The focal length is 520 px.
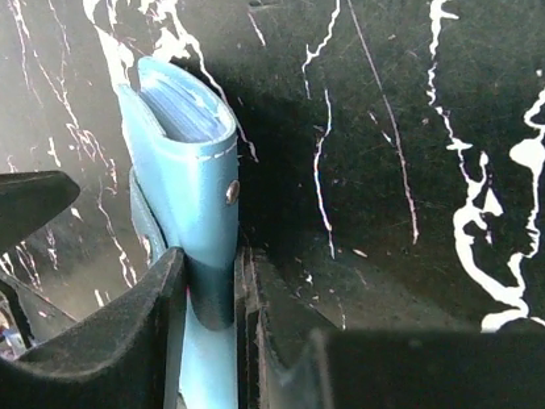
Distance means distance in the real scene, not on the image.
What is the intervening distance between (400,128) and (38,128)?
191mm

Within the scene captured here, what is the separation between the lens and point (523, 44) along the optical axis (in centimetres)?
10.5

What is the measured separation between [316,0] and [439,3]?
0.031 m

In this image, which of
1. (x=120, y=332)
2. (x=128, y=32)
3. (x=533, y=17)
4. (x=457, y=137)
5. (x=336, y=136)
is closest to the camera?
(x=120, y=332)

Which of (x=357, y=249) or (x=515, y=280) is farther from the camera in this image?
(x=357, y=249)

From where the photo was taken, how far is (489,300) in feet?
0.449

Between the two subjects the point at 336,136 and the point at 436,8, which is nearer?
the point at 436,8

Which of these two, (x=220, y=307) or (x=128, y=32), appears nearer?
(x=220, y=307)

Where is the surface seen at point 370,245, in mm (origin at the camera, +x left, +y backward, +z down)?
(-28, -153, 12)

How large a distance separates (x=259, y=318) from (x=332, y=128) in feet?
0.226

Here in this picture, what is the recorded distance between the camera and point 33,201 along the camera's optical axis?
0.185 metres

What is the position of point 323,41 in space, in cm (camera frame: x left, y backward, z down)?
(-1.3, -13.2, -4.2)

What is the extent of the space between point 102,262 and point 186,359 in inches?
5.27

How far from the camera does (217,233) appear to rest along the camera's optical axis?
0.427 feet

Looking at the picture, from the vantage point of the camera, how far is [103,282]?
0.926 feet

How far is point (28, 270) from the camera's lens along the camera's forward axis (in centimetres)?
35.4

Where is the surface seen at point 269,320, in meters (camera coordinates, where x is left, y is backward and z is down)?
(0.001, -0.089, 0.020)

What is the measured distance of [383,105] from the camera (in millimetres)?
130

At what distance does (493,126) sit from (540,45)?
0.019 m

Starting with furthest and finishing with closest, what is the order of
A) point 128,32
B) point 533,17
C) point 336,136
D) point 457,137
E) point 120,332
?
point 128,32, point 336,136, point 457,137, point 533,17, point 120,332

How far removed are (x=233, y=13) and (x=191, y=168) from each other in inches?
2.11

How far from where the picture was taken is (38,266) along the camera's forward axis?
1.103 ft

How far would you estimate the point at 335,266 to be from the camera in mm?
166
